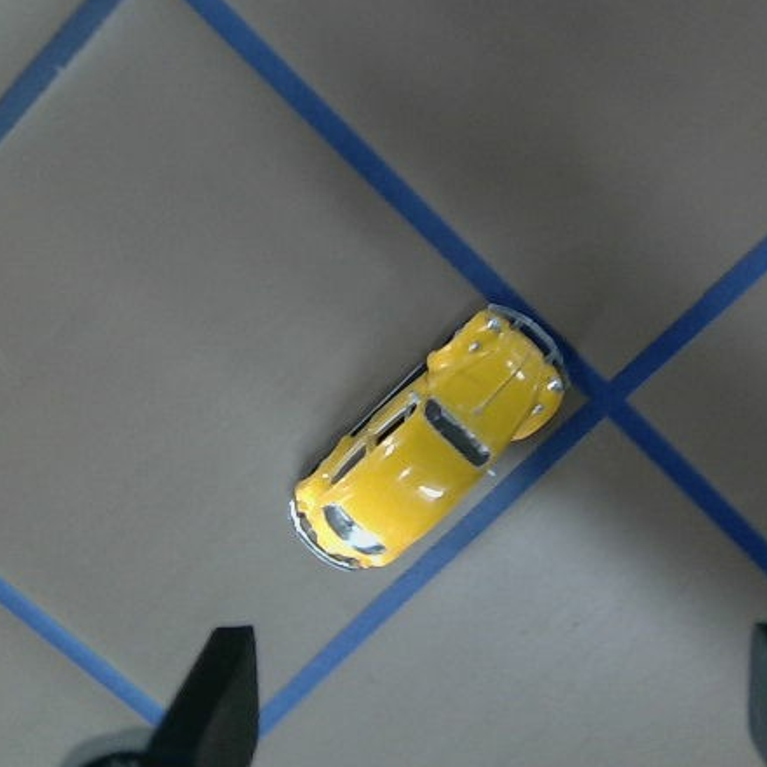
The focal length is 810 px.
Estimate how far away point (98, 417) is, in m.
0.33
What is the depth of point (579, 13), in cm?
29.3
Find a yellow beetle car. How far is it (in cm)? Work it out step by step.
Location: (488, 387)
Endpoints: (387, 397), (470, 487)
Apparent span = √((470 - 387)² + (487 - 397)²) = 122 px
Actual span ≈ 4.8 cm
Distance = focal length × actual span / apparent span = 810 × 4.8 / 122 = 31.9 cm
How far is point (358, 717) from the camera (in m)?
0.36
